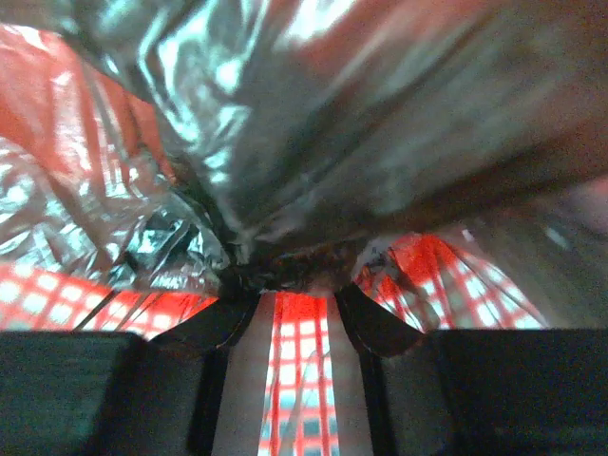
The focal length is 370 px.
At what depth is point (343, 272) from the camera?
131 mm

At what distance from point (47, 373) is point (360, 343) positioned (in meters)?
0.051

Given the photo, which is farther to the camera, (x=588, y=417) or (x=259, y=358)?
(x=259, y=358)

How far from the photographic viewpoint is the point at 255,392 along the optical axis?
0.097 m

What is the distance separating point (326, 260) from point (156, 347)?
9.9cm

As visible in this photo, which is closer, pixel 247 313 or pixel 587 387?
pixel 587 387

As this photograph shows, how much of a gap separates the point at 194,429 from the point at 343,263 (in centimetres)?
8.7

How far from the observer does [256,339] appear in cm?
9.7

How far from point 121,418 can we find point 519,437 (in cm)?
3.5

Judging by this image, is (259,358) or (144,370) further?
(259,358)

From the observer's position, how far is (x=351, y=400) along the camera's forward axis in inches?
2.79

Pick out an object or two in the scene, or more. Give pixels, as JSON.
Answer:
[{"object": "bag", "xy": [313, 114]}]

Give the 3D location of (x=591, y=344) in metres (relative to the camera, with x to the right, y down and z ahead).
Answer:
(0.026, 0.011, 0.034)

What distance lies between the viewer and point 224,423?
0.067 meters

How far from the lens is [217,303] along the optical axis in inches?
3.93

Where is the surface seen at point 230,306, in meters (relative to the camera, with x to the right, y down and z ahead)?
(-0.020, 0.021, 0.097)

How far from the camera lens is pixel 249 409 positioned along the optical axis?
3.40 inches

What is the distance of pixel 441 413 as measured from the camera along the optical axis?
0.035 meters
